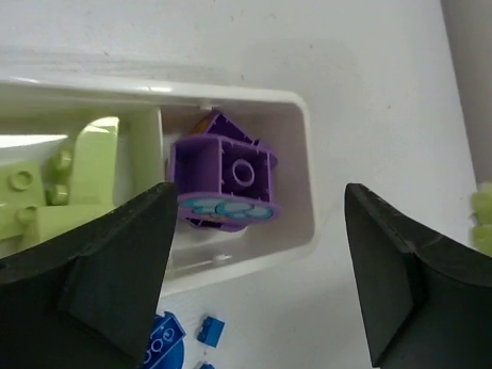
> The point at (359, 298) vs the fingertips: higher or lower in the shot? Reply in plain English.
The point at (359, 298) is lower in the shot.
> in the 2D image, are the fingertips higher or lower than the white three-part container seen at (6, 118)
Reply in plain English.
The fingertips are lower in the 2D image.
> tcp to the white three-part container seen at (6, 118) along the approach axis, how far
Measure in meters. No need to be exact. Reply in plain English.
The forward distance from the fingertips along the gripper's axis to the white three-part container seen at (6, 118) is 0.05 m.
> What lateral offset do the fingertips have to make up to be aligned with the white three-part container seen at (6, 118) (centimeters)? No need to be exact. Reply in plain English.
With respect to the gripper tips, the lateral displacement of the white three-part container seen at (6, 118) is 12 cm left.
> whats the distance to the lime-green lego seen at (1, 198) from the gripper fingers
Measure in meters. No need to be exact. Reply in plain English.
From the end effector fingertips to the lime-green lego seen at (1, 198) it is 0.12 m.
